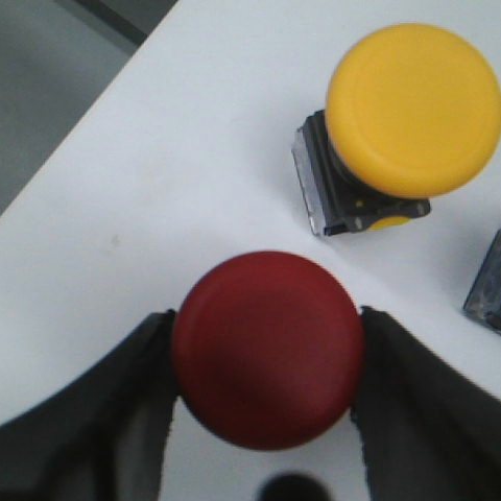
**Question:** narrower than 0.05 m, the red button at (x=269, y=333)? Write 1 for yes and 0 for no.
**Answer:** 1

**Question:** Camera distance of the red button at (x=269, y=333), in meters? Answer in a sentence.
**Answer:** From the viewpoint of this photo, the red button at (x=269, y=333) is 0.099 m away.

